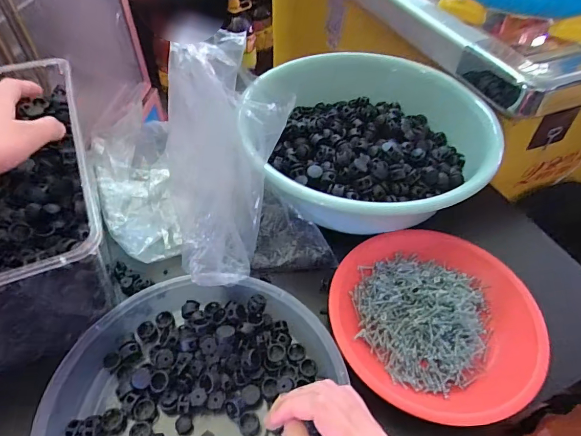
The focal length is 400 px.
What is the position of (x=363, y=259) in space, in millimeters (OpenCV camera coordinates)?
(78, 45, 432)

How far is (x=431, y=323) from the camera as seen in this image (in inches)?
14.73

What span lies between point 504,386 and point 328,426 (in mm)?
182

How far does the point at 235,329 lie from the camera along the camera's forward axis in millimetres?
362

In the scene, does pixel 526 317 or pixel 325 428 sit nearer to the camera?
pixel 325 428

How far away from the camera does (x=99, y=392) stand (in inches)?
13.77

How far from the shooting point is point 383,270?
0.423 m

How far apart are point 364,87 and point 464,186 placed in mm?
232

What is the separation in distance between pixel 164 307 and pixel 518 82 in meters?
0.468

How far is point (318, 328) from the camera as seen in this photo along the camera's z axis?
36.2cm

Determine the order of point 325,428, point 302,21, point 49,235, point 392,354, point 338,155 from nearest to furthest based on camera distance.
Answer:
point 325,428 → point 49,235 → point 392,354 → point 338,155 → point 302,21

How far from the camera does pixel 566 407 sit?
734mm

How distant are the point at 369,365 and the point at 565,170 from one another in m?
0.501

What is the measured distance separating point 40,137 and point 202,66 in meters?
0.139

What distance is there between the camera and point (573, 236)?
786 millimetres

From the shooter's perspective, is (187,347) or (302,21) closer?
(187,347)

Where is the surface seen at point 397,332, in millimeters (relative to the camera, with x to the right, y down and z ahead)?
(100, 108, 379)

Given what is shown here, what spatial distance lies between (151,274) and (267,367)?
16.8 centimetres

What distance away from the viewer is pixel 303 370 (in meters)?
0.362

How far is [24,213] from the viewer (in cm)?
34.5

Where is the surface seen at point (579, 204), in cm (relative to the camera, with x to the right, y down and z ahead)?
(55.8, -2.6, 77.9)

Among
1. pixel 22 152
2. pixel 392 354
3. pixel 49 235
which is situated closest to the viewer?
pixel 22 152

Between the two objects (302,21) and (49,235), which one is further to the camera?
(302,21)
